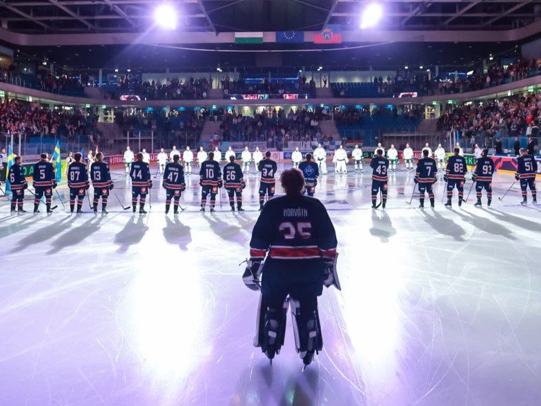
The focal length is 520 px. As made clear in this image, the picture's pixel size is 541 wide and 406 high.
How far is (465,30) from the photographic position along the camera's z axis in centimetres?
3856

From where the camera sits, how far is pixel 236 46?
39.2m

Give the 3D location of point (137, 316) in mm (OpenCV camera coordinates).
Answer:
(-1479, 1265, 5708)

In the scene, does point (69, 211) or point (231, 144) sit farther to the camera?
point (231, 144)

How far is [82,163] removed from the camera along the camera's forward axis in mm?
13646

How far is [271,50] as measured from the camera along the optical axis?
133ft

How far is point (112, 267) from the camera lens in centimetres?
797

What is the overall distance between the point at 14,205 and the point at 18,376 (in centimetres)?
1174

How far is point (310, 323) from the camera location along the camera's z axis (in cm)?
426

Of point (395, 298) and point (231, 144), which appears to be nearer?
point (395, 298)

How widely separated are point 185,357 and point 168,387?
0.59 meters

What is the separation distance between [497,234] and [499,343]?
633 centimetres

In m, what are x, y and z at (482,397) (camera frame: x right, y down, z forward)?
(1.58, 1.45, 3.91)

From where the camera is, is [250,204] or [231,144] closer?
[250,204]

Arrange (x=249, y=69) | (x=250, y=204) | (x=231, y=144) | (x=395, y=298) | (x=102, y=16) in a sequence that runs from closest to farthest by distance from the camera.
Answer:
1. (x=395, y=298)
2. (x=250, y=204)
3. (x=102, y=16)
4. (x=231, y=144)
5. (x=249, y=69)

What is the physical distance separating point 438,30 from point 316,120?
1360 centimetres

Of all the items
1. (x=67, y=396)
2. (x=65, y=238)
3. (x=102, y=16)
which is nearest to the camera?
(x=67, y=396)

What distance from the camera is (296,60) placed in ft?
147

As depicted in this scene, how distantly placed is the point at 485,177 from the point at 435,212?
6.82 feet

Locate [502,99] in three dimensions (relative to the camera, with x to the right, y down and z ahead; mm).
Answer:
(19485, -8691, 44171)

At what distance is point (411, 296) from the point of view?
257 inches

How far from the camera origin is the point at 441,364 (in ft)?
14.8

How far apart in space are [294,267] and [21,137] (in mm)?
28538
